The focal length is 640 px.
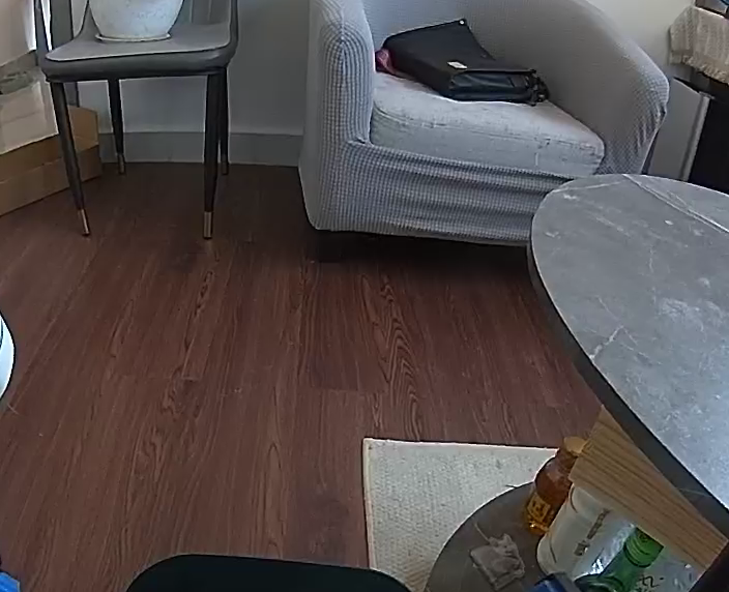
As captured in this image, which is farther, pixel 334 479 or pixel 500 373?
pixel 500 373

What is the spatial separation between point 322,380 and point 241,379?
0.13m

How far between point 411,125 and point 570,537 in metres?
0.80

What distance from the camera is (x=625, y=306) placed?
12.86 inches

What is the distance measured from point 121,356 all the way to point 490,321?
70.2 cm

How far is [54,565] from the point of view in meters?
0.67

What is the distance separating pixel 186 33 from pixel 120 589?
3.966 feet

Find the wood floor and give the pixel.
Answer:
(168, 373)

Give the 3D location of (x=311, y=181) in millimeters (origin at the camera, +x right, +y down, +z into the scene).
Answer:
(-101, -228, 1248)

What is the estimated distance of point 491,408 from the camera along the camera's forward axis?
40.69 inches

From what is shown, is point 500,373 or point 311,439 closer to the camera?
point 311,439

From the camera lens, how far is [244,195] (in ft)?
5.32

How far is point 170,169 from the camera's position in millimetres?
1746

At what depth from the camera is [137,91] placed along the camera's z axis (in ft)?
5.45

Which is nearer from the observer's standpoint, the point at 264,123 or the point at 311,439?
the point at 311,439

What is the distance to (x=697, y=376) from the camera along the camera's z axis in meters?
0.28

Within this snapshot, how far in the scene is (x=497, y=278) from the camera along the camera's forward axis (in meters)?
1.40

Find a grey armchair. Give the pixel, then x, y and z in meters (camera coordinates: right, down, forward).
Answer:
[470,102], at (0.225, -0.400, 1.263)

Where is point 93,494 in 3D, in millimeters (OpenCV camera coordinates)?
(-367, 266, 779)
